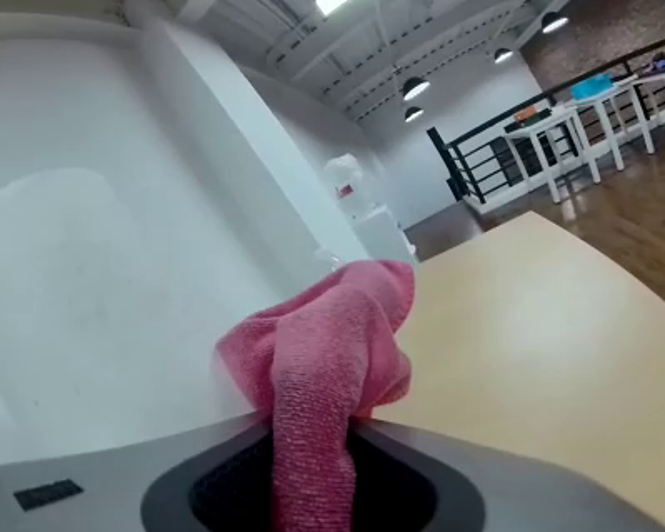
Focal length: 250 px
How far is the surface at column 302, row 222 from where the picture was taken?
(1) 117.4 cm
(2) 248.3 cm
(1)
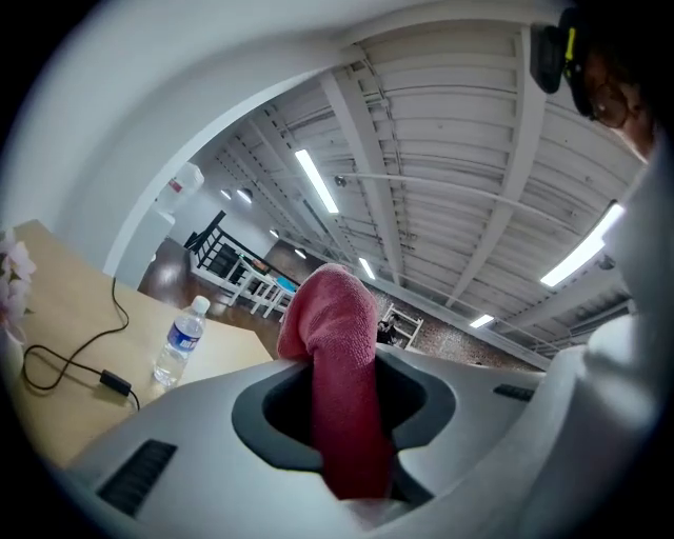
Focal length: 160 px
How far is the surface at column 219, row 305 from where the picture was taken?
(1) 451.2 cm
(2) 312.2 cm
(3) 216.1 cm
(3)
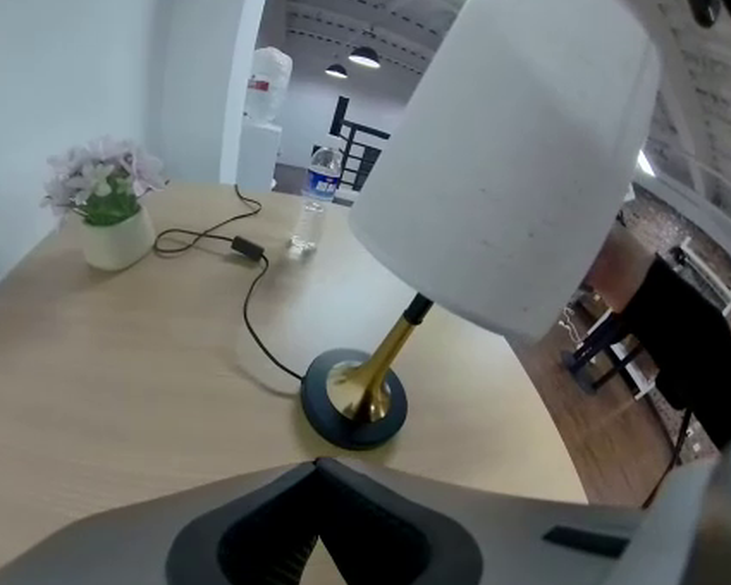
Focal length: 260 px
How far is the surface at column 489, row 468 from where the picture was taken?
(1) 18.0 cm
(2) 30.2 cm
(2)
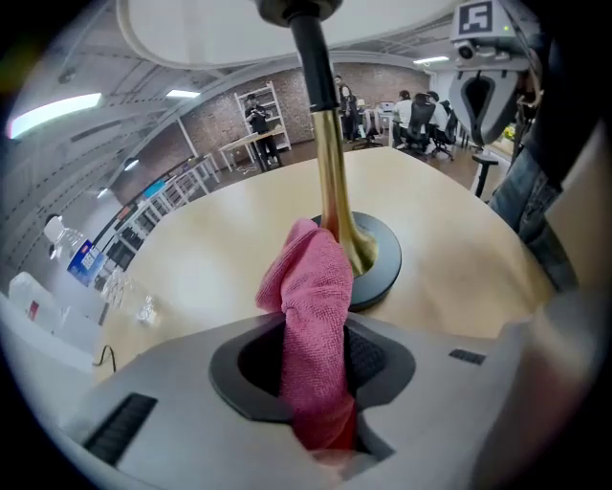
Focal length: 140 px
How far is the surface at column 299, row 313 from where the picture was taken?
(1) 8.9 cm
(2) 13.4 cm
(1)
